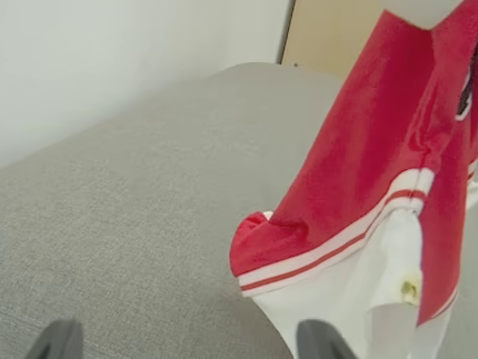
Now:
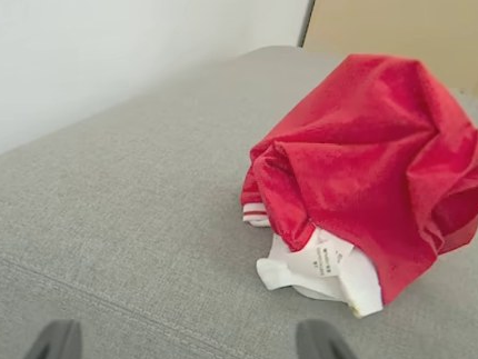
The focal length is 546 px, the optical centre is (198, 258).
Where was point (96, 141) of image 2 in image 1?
[54, 171]
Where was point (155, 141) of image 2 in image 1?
[113, 169]
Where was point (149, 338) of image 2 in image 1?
out of view
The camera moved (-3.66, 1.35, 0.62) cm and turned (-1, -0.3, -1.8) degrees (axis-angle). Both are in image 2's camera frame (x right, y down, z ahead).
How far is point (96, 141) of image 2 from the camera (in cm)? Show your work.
In image 1: (54, 171)
Lens distortion: small
Without the rotation = (54, 171) rotated by (1, 0.3, 1.8) degrees = (60, 157)
Shift in x = 60 - 96 = -36 px
Pixels from centre = 60 - 198 = -138 px
Depth = (focal length · move right - pixels from centre · move ahead) / shift = (546 · (-3.66) - (-138) · 0.62) / (-36) = (-1998.36 - (-85.56)) / (-36) = -1912.8 / (-36) = 53.1 cm
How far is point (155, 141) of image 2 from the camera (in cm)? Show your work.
In image 1: (113, 169)
Lens distortion: small
Without the rotation = (113, 169) rotated by (1, 0.3, 1.8) degrees = (119, 157)
Shift in x = 119 - 155 = -36 px
Pixels from centre = 119 - 198 = -79 px
Depth = (focal length · move right - pixels from centre · move ahead) / shift = (546 · (-3.66) - (-79) · 0.62) / (-36) = (-1998.36 - (-48.98)) / (-36) = -1949.38 / (-36) = 54.1 cm
